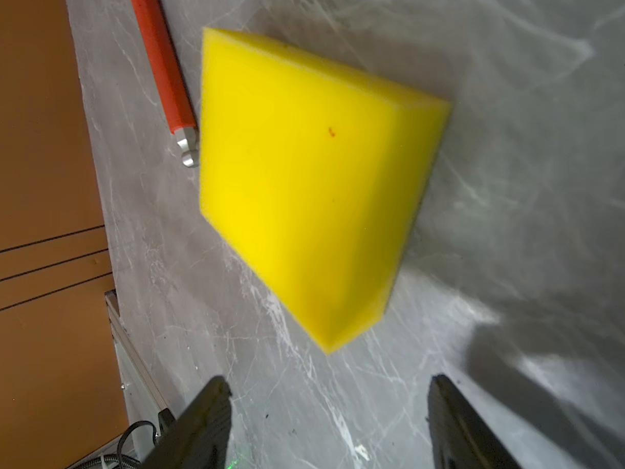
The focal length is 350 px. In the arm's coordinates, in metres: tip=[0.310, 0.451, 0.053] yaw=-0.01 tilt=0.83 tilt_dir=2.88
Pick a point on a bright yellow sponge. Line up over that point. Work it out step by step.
Bright yellow sponge: pixel (321, 139)
Spot straight below the gripper: (398, 334)
Error right in the picture ≈ -0.009 m
Error up in the picture ≈ 0.064 m
Picture right, in the arm's axes = (cos(yaw), sin(yaw)) = (cos(-0.01), sin(-0.01)) = (1.000, -0.010)
Picture up, in the arm's axes = (-sin(yaw), cos(yaw)) = (0.010, 1.000)
Move = error right * picture right + error up * picture up = -0.009 * (1.000, -0.010) + 0.064 * (0.010, 1.000) = (-0.008, 0.064) m
Goal = tip + move = (0.310, 0.451) + (-0.008, 0.064) = (0.302, 0.515) m
Distance to move = sqrt((-0.008)^2 + 0.064^2) = 0.064 m
Lined up before the move (within 0.02 m)? 0.064 >= 0.02, so no
